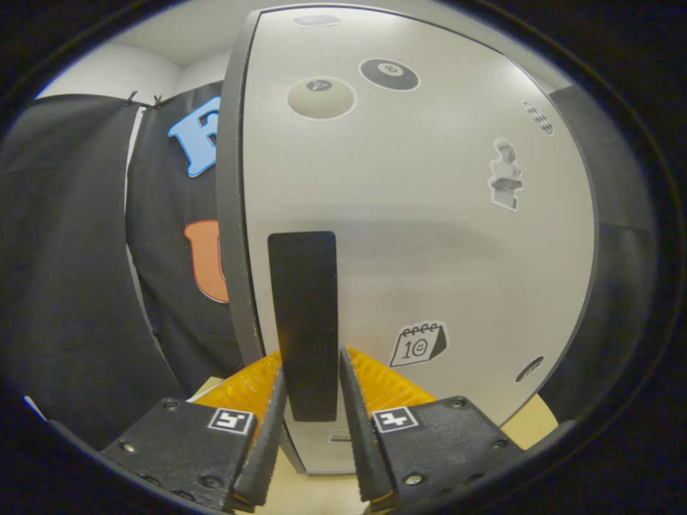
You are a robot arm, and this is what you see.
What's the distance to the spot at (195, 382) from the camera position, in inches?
About 28.9in.
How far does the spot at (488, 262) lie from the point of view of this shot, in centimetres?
About 16.1cm.
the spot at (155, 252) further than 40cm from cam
Yep.
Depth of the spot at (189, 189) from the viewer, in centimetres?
About 67.0cm.
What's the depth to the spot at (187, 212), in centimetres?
About 68.2cm.
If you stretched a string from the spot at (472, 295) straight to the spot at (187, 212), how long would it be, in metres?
About 0.873m.
